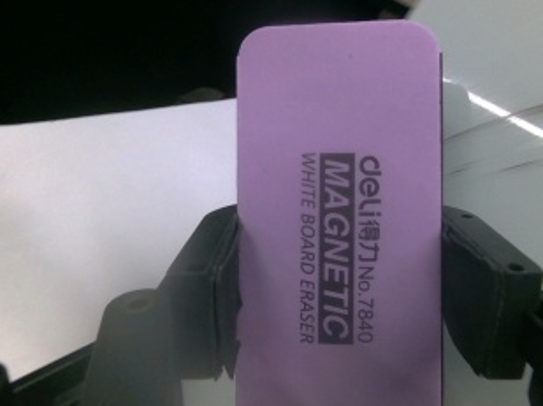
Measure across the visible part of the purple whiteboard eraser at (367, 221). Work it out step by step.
True size ≈ 4.6 cm
Edge pixels: (241, 221), (440, 221)
Size in the image = 440 − 241 = 199 px
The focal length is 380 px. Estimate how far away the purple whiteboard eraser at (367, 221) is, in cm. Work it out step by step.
Depth = focal length × true size / size in the image = 380 × 4.6 / 199 = 8.8 cm
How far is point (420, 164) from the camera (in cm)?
8.7
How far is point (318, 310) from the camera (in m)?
0.09
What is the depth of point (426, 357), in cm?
8.6
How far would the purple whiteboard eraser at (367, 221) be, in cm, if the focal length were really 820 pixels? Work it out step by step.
Depth = focal length × true size / size in the image = 820 × 4.6 / 199 = 19.0 cm
